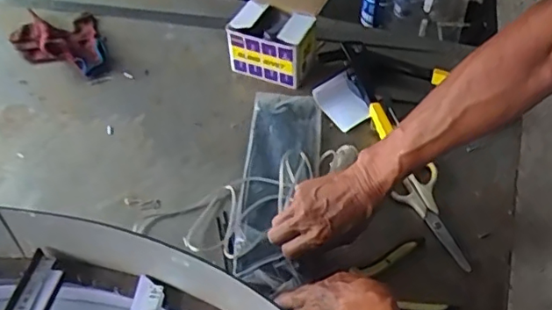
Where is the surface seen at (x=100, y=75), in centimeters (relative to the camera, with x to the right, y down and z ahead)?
(-26.7, -12.2, 92.0)

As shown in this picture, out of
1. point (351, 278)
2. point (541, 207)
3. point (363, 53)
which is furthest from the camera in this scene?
point (541, 207)

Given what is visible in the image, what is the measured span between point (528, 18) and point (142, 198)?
1.657 ft

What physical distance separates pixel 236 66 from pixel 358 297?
54.0cm

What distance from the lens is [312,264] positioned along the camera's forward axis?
27.19 inches

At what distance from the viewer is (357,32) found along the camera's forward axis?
41.43 inches

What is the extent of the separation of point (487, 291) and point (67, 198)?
1.783 feet

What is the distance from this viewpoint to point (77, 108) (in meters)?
0.872

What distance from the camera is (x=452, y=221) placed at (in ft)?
2.362

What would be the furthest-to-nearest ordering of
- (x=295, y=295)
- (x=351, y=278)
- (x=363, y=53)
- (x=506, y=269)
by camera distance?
(x=363, y=53) → (x=506, y=269) → (x=295, y=295) → (x=351, y=278)

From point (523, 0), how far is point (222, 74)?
222.3cm

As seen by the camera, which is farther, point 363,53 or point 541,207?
point 541,207

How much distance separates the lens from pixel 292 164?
30.73 inches

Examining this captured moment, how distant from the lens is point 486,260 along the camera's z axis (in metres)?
0.664

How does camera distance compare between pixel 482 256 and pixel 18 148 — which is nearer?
pixel 482 256

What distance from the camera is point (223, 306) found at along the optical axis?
21.29 inches

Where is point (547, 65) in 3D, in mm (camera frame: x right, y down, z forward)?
(248, -83, 501)

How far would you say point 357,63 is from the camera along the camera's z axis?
905 millimetres

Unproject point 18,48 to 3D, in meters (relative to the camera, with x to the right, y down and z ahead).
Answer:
(-0.402, -0.166, 0.963)

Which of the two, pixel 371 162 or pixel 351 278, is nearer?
pixel 351 278

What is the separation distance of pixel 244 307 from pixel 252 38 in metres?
0.466

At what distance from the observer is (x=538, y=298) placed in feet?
5.084

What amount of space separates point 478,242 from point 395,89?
0.948 ft
